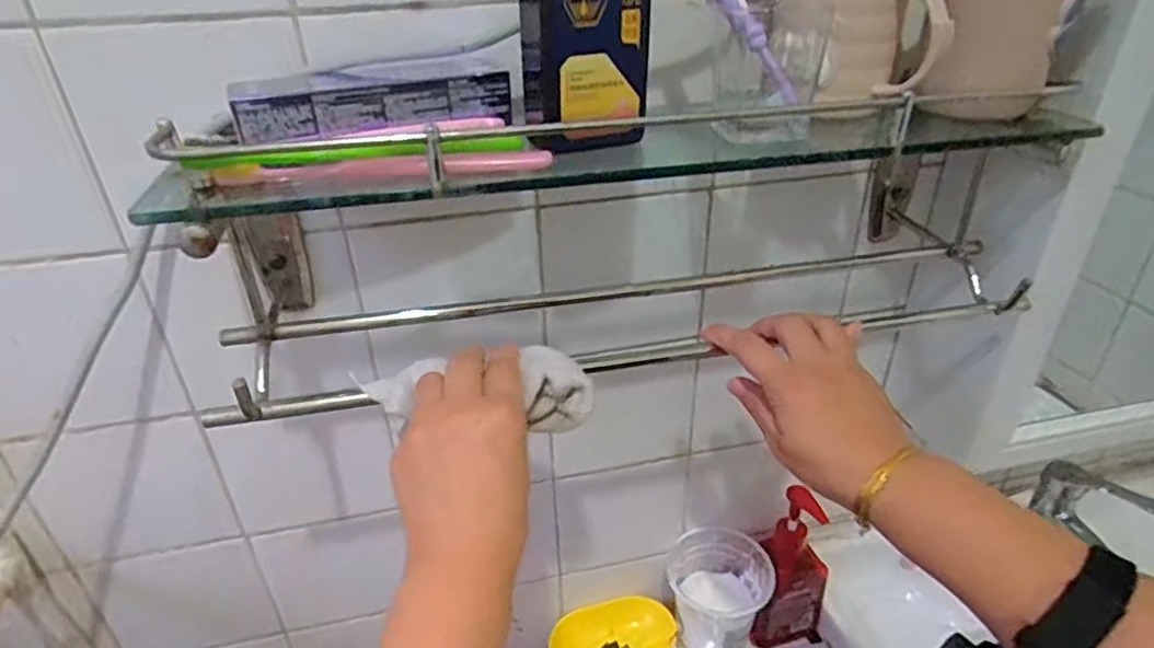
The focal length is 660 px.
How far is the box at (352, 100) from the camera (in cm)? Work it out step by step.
Endpoints: (230, 111), (511, 87)
Real size ≈ 18.1 cm
Size in pixels = sqrt((511 - 230)^2 + (111 - 87)^2) = 282 px
Depth = focal length * real size / size in pixels = 660 * 18.1 / 282 = 42.4 cm
